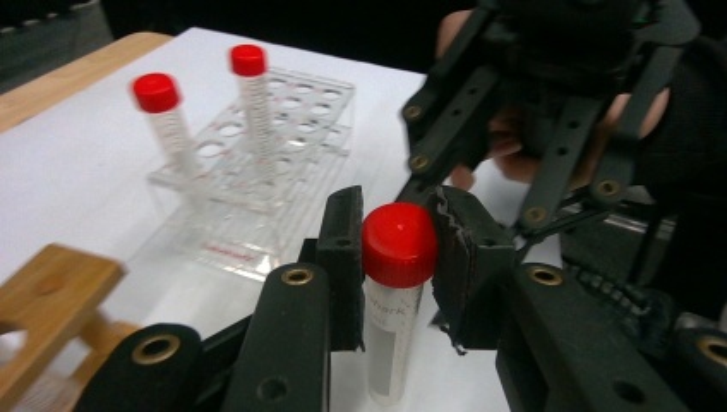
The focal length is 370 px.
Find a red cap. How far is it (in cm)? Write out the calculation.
Position in the image: (155, 88)
Edges: (138, 98), (175, 86)
Size in the image = √((175 - 138)² + (98 - 86)²) = 39 px
Actual size ≈ 1.8 cm
Distance = focal length · actual size / size in the image = 370 · 1.8 / 39 = 17.1 cm
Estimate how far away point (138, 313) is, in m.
0.23
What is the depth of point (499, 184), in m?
0.34
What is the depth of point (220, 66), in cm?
46.2
